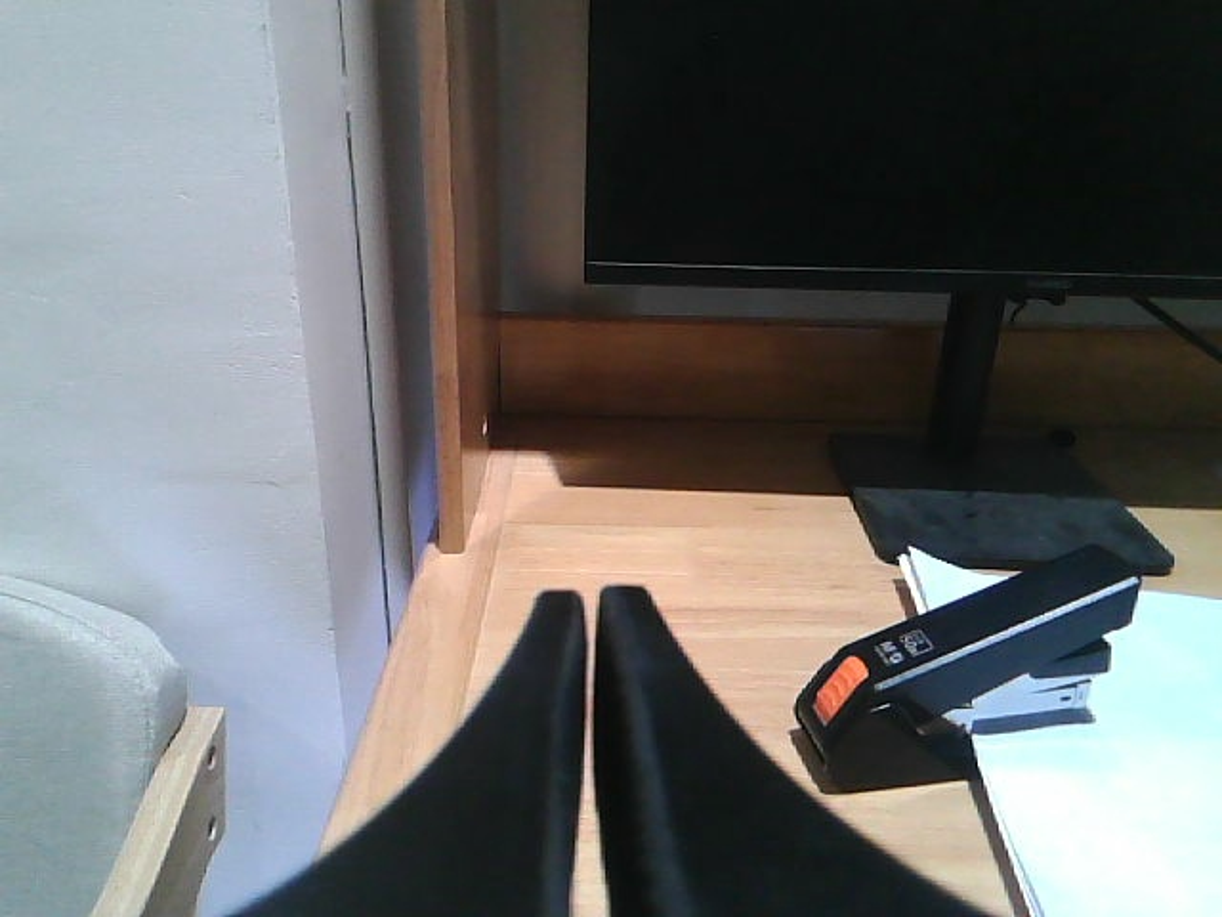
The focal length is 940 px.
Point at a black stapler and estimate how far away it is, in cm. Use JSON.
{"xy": [999, 660], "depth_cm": 38.6}
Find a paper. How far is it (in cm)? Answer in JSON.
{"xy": [1104, 803], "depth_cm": 38.0}
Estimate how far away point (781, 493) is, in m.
0.62
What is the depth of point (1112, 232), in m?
0.52
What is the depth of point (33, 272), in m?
0.46
